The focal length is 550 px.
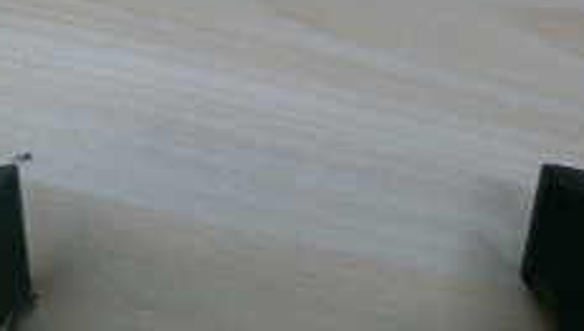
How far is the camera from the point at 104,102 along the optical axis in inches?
4.81

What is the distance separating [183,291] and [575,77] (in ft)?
0.337

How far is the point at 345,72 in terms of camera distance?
0.131 metres

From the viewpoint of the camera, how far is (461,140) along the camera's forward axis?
0.127m

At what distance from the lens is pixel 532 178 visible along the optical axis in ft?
0.408

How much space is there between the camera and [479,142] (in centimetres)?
12.7

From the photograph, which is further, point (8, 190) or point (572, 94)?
point (572, 94)

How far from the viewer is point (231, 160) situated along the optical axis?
0.391ft

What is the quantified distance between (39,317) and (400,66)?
96mm

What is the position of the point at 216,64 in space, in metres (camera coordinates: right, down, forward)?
(-0.018, -0.024, 0.129)

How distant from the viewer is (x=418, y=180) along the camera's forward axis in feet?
0.397

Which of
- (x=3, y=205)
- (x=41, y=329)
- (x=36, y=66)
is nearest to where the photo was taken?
(x=3, y=205)

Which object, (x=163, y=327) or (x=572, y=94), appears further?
(x=572, y=94)

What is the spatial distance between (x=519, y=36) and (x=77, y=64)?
0.107 metres

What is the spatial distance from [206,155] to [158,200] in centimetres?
1.5

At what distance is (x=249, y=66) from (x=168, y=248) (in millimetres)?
48

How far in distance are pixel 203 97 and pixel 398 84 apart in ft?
0.149

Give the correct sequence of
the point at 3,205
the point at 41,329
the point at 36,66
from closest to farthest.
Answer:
the point at 3,205
the point at 41,329
the point at 36,66

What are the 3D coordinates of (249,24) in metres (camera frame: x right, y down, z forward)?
(-0.011, -0.035, 0.135)

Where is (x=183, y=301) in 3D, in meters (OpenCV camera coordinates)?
(-0.021, 0.026, 0.105)

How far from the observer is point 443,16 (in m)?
0.141

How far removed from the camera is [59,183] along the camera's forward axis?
113 millimetres

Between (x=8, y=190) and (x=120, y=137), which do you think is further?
(x=120, y=137)
